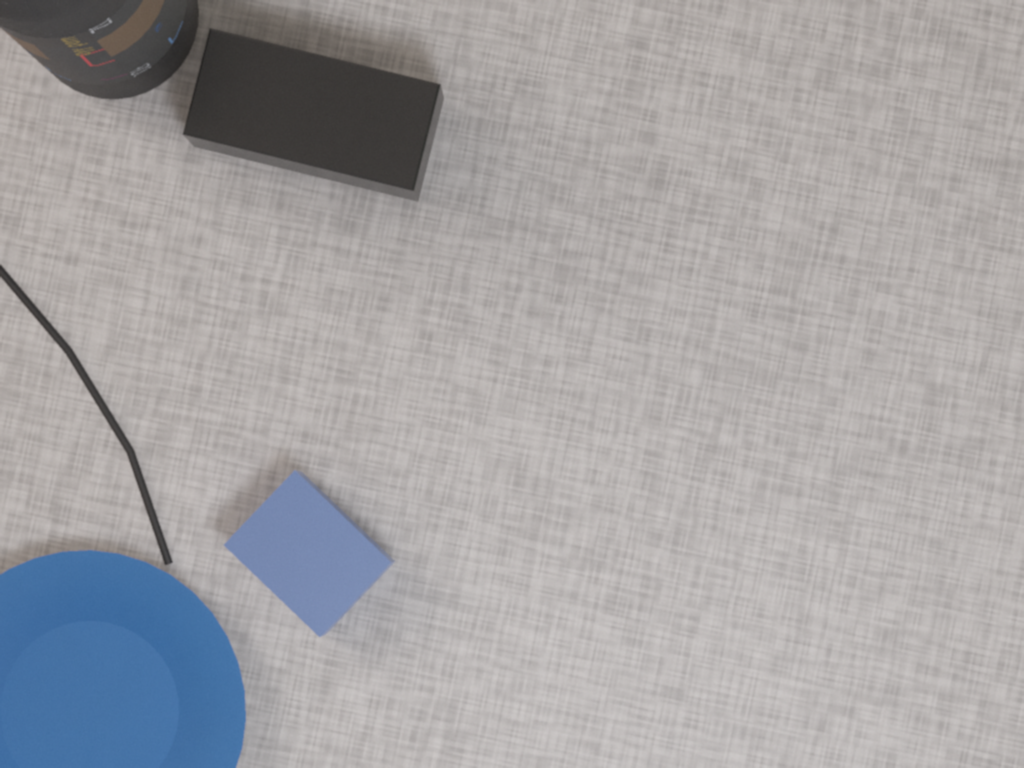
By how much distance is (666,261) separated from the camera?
117.0 cm

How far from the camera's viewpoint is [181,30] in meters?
1.142

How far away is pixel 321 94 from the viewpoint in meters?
1.136

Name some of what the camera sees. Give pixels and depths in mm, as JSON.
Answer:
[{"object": "block", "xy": [314, 114], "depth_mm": 1135}]

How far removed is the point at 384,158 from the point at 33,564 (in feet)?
0.761

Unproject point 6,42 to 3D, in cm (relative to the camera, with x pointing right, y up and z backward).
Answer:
(-22.4, 15.2, -117.9)

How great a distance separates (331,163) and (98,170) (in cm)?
11.4

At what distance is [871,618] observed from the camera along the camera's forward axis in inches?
45.70

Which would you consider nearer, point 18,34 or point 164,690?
point 18,34

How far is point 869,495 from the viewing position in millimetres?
1164

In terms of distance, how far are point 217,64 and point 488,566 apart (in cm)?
24.7

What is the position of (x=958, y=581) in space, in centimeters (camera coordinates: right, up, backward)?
(19.5, -8.6, -116.1)

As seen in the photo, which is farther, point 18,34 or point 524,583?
point 524,583

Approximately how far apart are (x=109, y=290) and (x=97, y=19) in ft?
0.601

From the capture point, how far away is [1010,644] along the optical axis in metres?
1.159

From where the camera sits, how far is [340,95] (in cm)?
113.6

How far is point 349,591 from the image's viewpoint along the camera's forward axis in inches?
44.64
